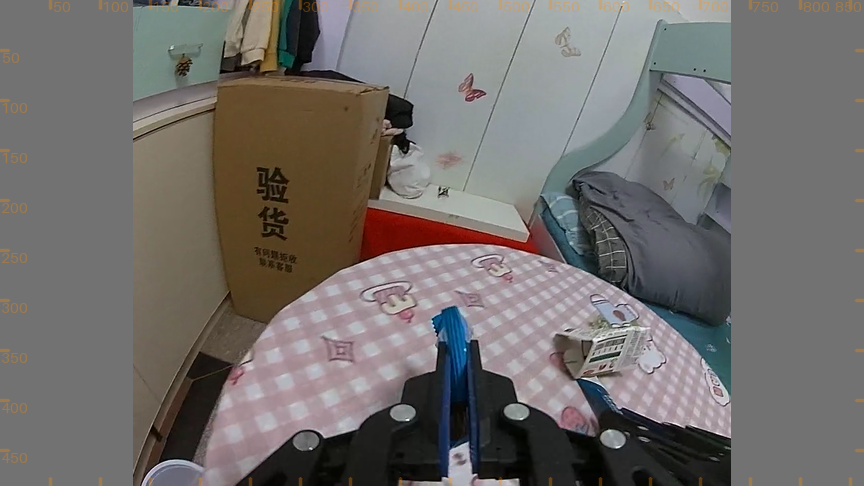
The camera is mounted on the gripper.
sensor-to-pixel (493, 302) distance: 31.1 cm
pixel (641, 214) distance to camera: 105.9 cm
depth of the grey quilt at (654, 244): 90.2 cm
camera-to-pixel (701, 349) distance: 79.1 cm
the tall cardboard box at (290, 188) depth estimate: 76.6 cm
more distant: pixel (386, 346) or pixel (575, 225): Pixel (575, 225)
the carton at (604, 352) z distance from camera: 23.1 cm
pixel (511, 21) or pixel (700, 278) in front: Pixel (700, 278)
